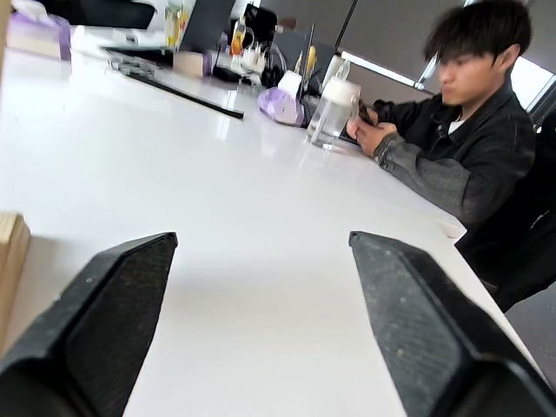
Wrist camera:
Operator: What is the distance between the camera and the spot at pixel (109,284) (m)?
Robot: 0.061
Operator: In three-dimensional space, how far apart are the spot at pixel (385,246) and the spot at pixel (472,142) (m)?
Robot: 0.816
Operator: depth of the spot at pixel (274,122)
Report lengths in m.
Robot: 0.739
Operator: which one is more distant the spot at pixel (385,246) or the spot at pixel (393,148)
Robot: spot at pixel (393,148)
